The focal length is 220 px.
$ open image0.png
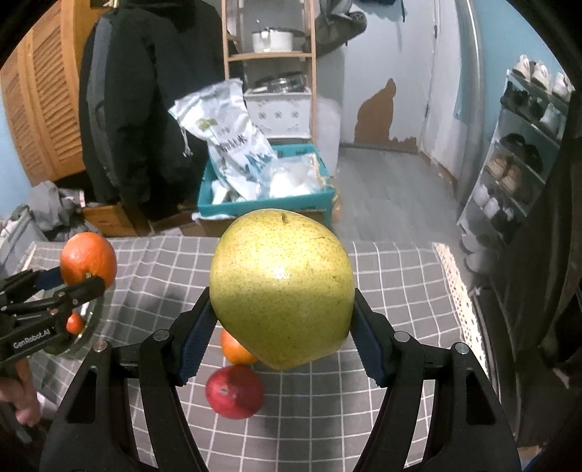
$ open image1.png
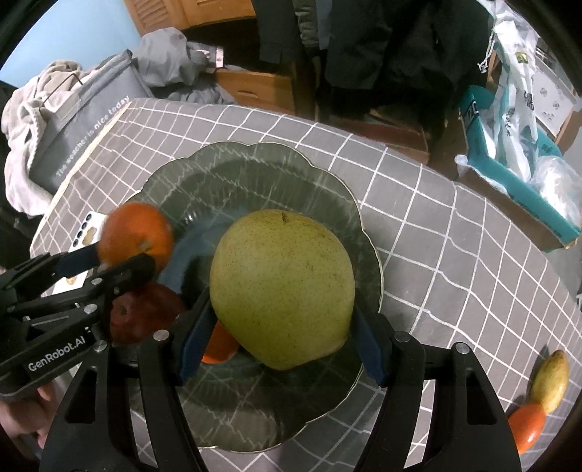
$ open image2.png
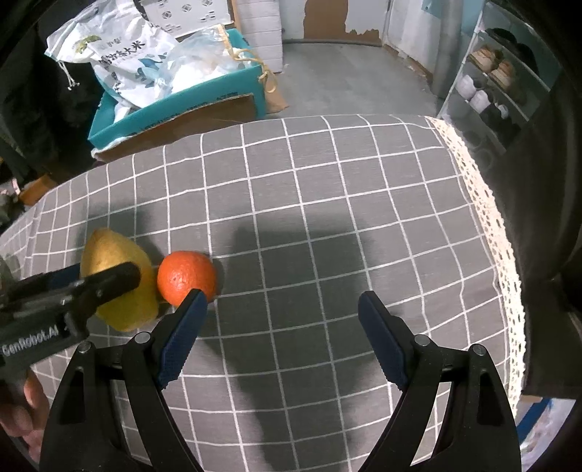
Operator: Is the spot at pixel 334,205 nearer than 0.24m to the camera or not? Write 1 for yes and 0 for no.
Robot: 1
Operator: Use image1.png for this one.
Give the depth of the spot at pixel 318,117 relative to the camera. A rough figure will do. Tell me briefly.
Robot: 0.70m from the camera.
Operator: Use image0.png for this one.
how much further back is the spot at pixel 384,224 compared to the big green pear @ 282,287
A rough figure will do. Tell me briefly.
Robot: About 0.89m further away.
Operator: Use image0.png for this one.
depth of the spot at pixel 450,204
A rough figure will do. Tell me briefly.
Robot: Its depth is about 1.07m.
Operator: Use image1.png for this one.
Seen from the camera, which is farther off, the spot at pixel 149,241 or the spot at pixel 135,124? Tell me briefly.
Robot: the spot at pixel 135,124
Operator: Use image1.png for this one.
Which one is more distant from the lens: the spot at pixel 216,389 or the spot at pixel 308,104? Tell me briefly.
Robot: the spot at pixel 308,104
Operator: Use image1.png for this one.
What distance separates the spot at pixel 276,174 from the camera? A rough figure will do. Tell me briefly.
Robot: Approximately 0.20m.
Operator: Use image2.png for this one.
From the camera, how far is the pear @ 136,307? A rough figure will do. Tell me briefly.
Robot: Depth: 0.13m.
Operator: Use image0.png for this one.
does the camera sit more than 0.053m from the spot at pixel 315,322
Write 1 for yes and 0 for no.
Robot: 1
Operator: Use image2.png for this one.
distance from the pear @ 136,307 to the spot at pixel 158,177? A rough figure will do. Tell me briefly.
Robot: Looks like 0.13m.
